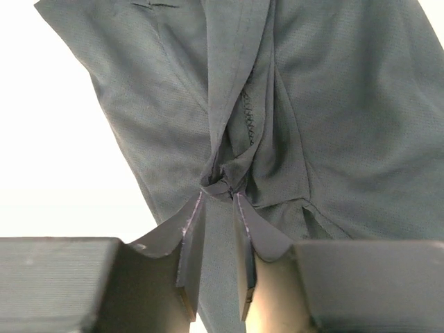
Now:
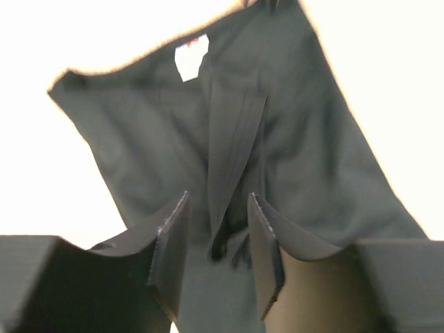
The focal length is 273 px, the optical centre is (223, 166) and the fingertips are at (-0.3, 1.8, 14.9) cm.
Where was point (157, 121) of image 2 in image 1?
[149, 30]
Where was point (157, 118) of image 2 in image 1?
[149, 27]
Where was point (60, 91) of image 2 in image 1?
[46, 3]
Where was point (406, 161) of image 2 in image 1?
out of view
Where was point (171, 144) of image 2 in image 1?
[167, 58]
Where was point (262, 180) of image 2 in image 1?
[270, 101]
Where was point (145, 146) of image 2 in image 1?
[138, 60]
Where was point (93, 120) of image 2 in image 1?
[80, 32]
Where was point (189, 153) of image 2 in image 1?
[186, 67]
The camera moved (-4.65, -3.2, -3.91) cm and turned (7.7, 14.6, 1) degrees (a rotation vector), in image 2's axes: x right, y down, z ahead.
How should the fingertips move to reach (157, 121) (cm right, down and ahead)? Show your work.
Match in image 1: (149, 30)
Lens distortion: small
Corrected for the turn = (149, 30) rotated by (-7.7, -14.6, -1) degrees = (72, 63)
Shift in x = 72 − 157 = -85 px
Pixels from centre = 72 − 223 = -151 px
Depth = (focal length × move right − pixels from centre × move ahead) / shift = (273 × (-4.65) − (-151) × (-3.91)) / (-85) = (-1269.45 − 590.41) / (-85) = -1859.86 / (-85) = 21.9 cm
Right of the camera = (x − centre x) × depth / focal length = (157 − 223) × 21.9 / 273 = -5.3 cm
Down from the camera = (y − centre y) × depth / focal length = (121 − 166) × 21.9 / 273 = -3.6 cm
From the fingertips = (right, down, depth) − fingertips = (-5.3, -3.6, 21.9) − (-0.3, 1.8, 14.9) = (-5.0, -5.4, 7.0) cm
Would closing now pinch that exact spot? no
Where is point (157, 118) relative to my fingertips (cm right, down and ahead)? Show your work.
Match in image 1: (149, 27)
Lens distortion: small
Corrected for the turn = (149, 27) rotated by (-7.7, -14.6, -1) degrees = (72, 61)
Shift in x = 72 − 157 = -85 px
Pixels from centre = 72 − 223 = -151 px
Depth = (focal length × move right − pixels from centre × move ahead) / shift = (273 × (-4.65) − (-151) × (-3.91)) / (-85) = (-1269.45 − 590.41) / (-85) = -1859.86 / (-85) = 21.9 cm
Right of the camera = (x − centre x) × depth / focal length = (157 − 223) × 21.9 / 273 = -5.3 cm
Down from the camera = (y − centre y) × depth / focal length = (118 − 166) × 21.9 / 273 = -3.9 cm
From the fingertips = (right, down, depth) − fingertips = (-5.3, -3.9, 21.9) − (-0.3, 1.8, 14.9) = (-5.0, -5.7, 7.0) cm
Would closing now pinch that exact spot? no
